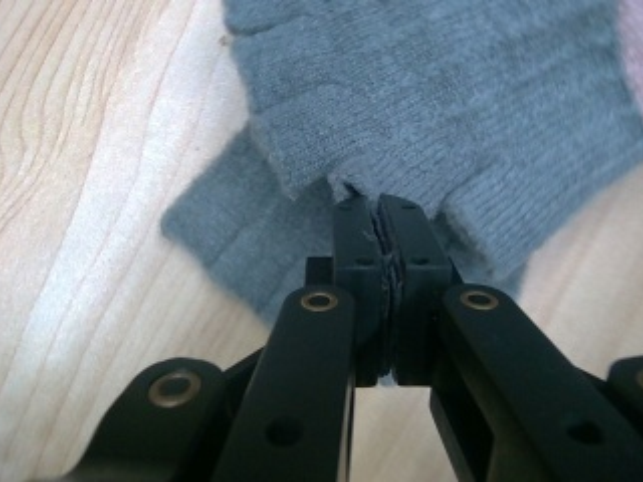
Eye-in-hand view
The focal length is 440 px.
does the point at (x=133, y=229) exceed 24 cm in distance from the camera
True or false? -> false
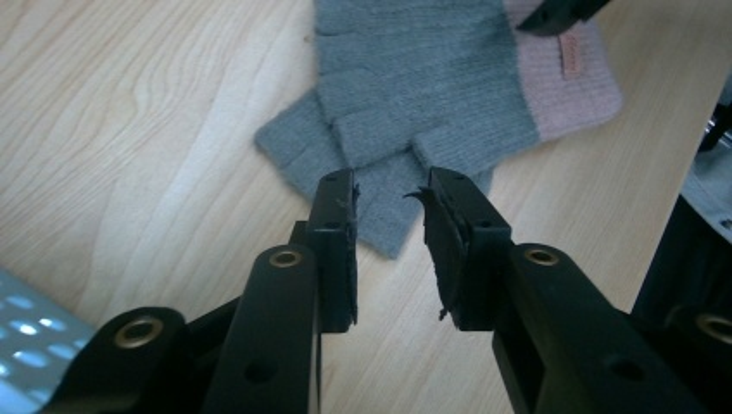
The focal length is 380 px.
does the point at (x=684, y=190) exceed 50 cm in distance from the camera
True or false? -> false
